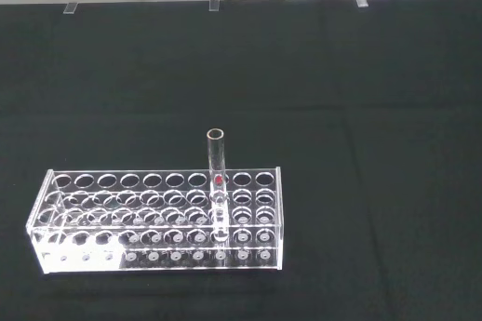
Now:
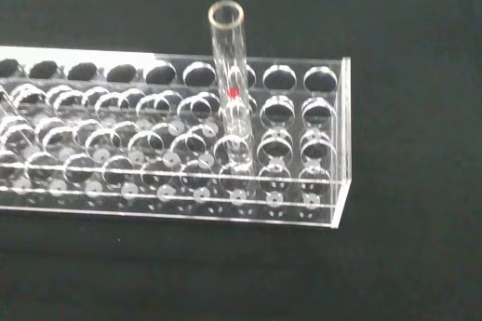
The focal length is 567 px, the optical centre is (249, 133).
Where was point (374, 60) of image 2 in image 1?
[298, 179]
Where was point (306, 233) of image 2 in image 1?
[263, 274]
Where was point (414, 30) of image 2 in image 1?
[321, 162]
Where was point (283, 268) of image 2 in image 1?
[250, 292]
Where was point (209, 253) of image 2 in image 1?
[204, 287]
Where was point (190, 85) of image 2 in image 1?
[192, 184]
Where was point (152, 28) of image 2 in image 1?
[160, 168]
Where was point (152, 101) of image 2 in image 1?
[170, 195]
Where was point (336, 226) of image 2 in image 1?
[280, 268]
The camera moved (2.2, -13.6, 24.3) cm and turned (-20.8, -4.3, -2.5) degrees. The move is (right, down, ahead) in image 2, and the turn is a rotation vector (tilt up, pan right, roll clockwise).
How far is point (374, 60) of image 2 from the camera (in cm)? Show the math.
In image 1: (298, 179)
Lens distortion: small
Corrected for the turn = (298, 179) rotated by (20.8, 4.3, 2.5) degrees = (347, -29)
Parallax in y = -29 − 60 = -89 px
Pixels from centre = -29 − 133 = -162 px
Depth = (focal length × move down − pixels from centre × move ahead) / parallax = (567 × (-13.6) − (-162) × 24.3) / (-89) = (-7711.2 − (-3936.6)) / (-89) = -3774.6 / (-89) = 42.4 cm
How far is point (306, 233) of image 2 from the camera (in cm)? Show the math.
In image 1: (263, 274)
Lens distortion: small
Corrected for the turn = (263, 274) rotated by (20.8, 4.3, 2.5) degrees = (304, 67)
Parallax in y = 67 − 233 = -166 px
Pixels from centre = 67 − 133 = -66 px
Depth = (focal length × move down − pixels from centre × move ahead) / parallax = (567 × (-13.6) − (-66) × 24.3) / (-166) = (-7711.2 − (-1603.8)) / (-166) = -6107.4 / (-166) = 36.8 cm
